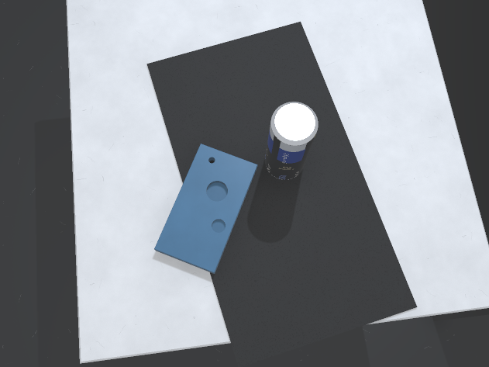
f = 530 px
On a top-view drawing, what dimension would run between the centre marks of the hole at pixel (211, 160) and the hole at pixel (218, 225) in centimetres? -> 9 cm
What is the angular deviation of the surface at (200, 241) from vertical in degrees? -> 90°
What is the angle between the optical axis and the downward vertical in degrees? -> 17°
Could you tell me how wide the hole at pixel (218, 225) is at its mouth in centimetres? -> 2 cm
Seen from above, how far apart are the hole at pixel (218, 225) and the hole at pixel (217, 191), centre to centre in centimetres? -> 5 cm
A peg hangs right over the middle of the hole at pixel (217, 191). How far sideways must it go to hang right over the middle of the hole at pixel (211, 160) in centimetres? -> 4 cm
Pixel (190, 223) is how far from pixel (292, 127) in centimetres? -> 19 cm
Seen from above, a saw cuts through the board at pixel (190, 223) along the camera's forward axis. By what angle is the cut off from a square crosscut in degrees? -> 69°
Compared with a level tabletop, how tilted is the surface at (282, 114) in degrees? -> 1°
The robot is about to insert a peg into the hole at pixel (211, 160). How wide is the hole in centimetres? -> 1 cm
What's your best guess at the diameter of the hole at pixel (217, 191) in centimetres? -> 3 cm
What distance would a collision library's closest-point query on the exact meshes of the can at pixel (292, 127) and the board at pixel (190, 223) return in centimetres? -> 1 cm
